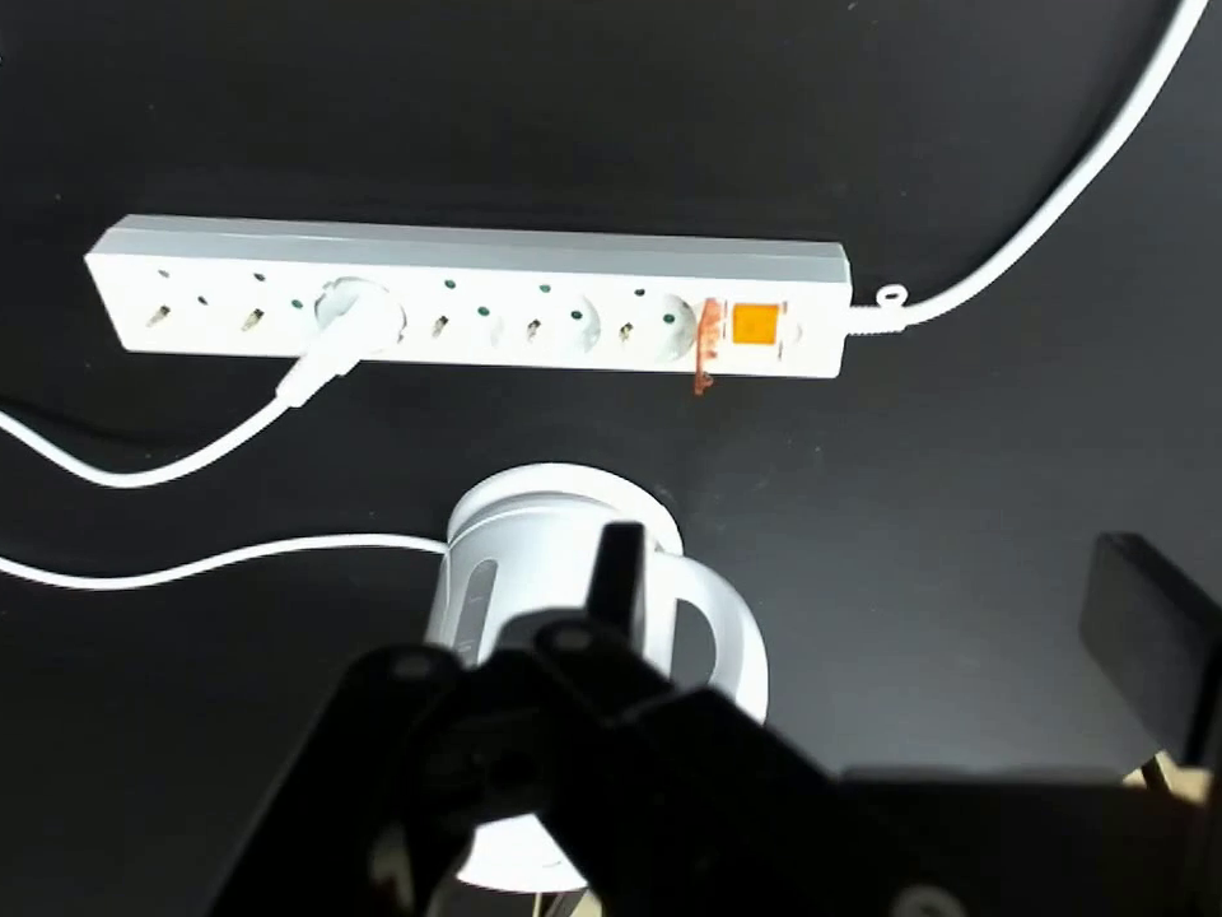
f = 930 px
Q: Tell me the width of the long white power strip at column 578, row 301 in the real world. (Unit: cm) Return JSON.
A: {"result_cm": 5.9}
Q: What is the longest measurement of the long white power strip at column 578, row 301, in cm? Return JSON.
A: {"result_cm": 32.3}
